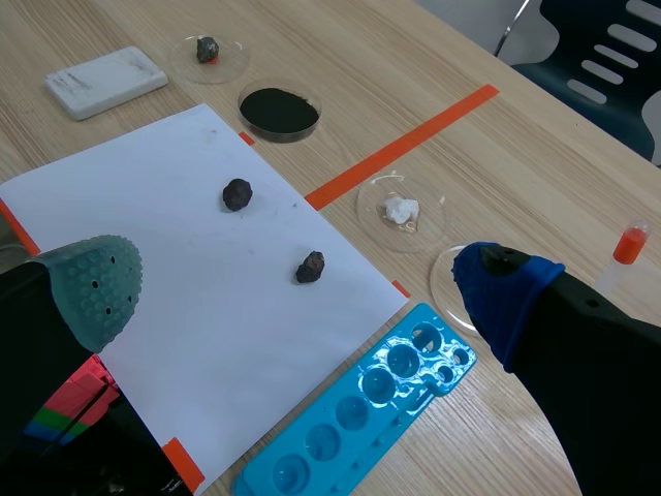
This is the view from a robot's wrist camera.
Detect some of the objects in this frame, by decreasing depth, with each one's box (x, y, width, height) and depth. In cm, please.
dark green chair: [513, 0, 148, 160], 97.6 cm
clear glass dish: [169, 34, 81, 50], 47.5 cm
clear glass dish: [238, 78, 84, 65], 46.4 cm
dark rock: [196, 36, 23, 27], 45.7 cm
petri dish of black powder: [239, 81, 81, 62], 43.5 cm
white rectangular block: [44, 47, 124, 73], 39.8 cm
clear glass dish: [356, 173, 91, 79], 39.0 cm
dark rock: [222, 179, 30, 33], 35.6 cm
clear glass dish: [430, 243, 47, 92], 35.5 cm
dark rock: [295, 251, 29, 32], 32.8 cm
white paper sheet: [0, 105, 406, 389], 32.6 cm
clear glass dish: [0, 242, 29, 32], 31.7 cm
tube with orange cap: [595, 220, 56, 78], 23.1 cm
blue plastic tube rack: [233, 304, 243, 192], 21.7 cm

